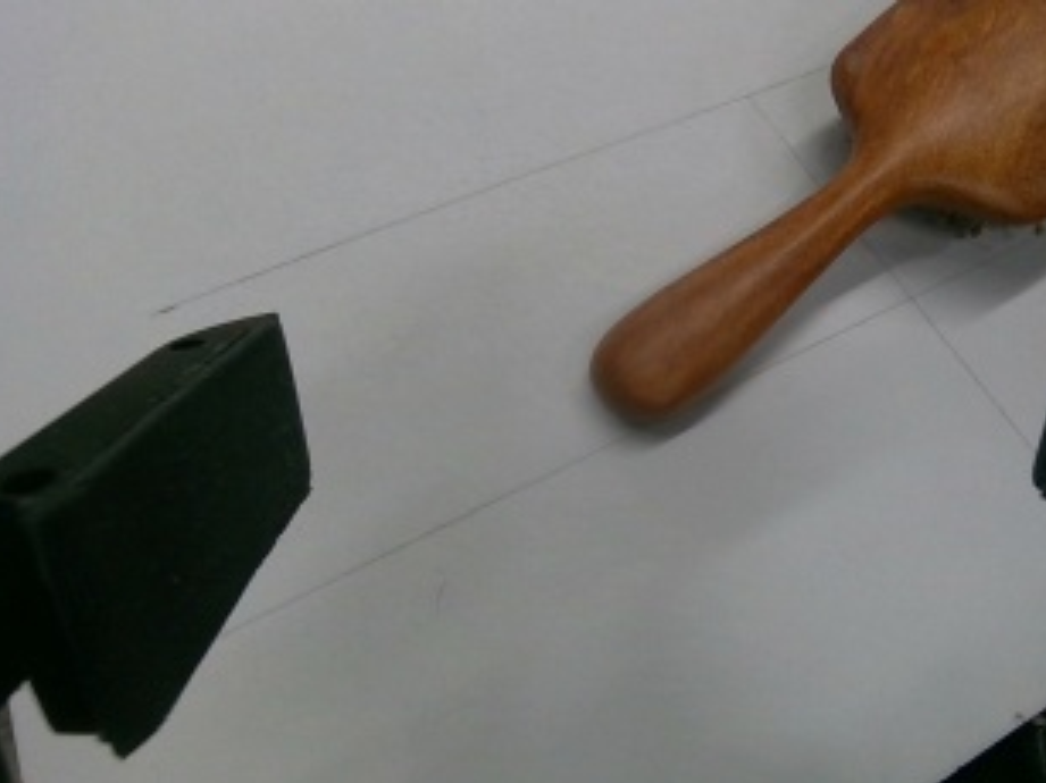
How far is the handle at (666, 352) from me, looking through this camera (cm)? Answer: 19.1 cm
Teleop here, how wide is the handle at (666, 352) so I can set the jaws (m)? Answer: 0.024 m
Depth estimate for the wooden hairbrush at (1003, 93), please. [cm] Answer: 20.5 cm
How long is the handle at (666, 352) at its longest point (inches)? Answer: 4.0 in
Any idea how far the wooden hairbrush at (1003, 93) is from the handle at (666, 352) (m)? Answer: 0.121 m
